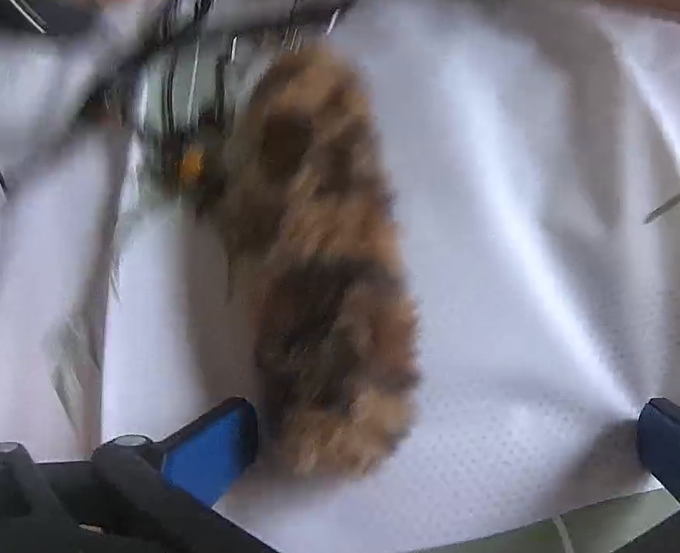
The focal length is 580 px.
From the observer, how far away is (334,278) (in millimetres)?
145

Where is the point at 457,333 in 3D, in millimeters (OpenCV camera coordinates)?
(31, 15, 153)

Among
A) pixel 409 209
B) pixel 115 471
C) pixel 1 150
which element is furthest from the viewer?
pixel 1 150

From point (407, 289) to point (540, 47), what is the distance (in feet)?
0.34

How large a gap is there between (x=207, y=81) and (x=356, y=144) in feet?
0.29

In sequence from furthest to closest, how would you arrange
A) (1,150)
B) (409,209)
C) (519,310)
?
(1,150) > (409,209) > (519,310)

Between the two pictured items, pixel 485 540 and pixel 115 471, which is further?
pixel 485 540

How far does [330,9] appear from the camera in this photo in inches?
8.72

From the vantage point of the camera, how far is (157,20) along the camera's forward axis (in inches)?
9.65

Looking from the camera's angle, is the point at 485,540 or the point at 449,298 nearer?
the point at 485,540

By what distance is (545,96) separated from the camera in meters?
0.18

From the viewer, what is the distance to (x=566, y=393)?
13.8cm

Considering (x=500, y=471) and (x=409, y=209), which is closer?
(x=500, y=471)

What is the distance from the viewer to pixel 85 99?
0.765 feet

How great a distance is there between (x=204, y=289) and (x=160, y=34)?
134 millimetres

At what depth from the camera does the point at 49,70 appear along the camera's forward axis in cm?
25.2

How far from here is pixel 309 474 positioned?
0.14m

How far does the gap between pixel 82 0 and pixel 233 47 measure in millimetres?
112

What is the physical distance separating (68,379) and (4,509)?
0.322 ft

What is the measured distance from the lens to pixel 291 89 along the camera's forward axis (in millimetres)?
166

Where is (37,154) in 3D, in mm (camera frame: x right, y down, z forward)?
(-132, -50, 224)

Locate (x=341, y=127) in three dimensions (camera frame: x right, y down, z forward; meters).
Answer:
(0.000, -0.042, 0.162)

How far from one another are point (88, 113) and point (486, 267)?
0.579 feet
